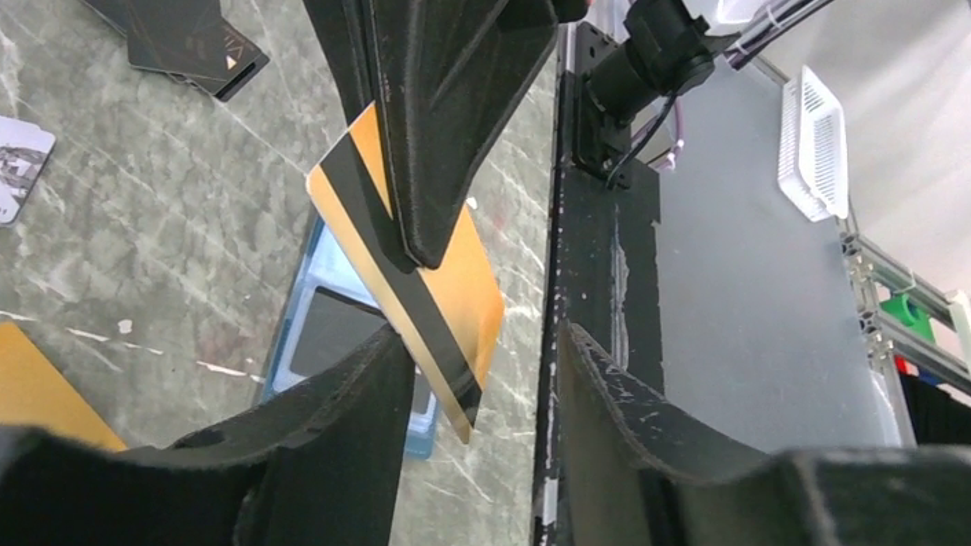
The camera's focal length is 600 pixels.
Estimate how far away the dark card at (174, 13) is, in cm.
34.7
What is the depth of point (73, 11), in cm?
33.6
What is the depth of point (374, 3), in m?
0.123
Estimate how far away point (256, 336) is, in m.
0.328
